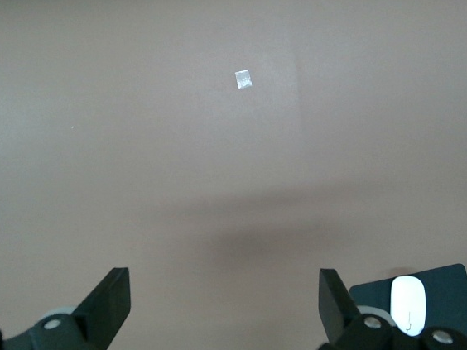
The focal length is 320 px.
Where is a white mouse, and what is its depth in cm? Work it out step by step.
Location: (406, 299)
Edge pixels: (390, 305), (426, 305)
Span in pixels = 426 - 390 = 36 px
Physical span: about 6.0 cm
Depth = focal length * physical span / span in pixels = 320 * 6.0 / 36 = 53.3 cm
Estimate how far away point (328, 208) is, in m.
0.568
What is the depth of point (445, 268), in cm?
56.1
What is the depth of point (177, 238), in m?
0.592
